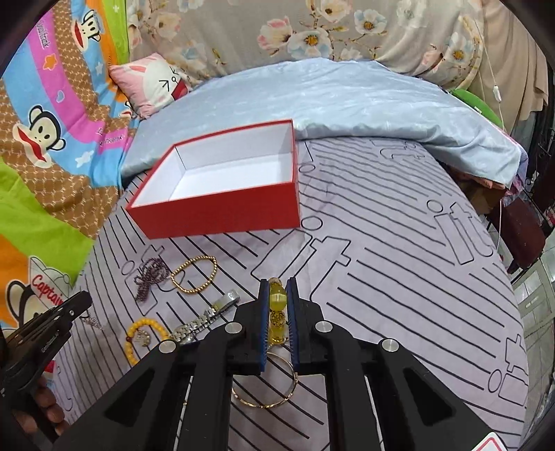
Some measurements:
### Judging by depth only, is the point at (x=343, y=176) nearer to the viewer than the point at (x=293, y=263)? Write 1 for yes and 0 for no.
0

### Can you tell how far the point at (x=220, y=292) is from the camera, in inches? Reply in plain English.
8.6 inches or so.

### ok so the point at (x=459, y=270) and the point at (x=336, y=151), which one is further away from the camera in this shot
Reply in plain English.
The point at (x=336, y=151), it's more distant.

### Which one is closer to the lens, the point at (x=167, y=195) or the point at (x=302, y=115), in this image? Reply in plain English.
Going with the point at (x=167, y=195).

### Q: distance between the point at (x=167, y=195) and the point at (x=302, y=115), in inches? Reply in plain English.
About 12.0 inches.

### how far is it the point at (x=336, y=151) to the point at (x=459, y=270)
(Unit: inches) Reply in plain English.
Straight line: 10.8 inches.

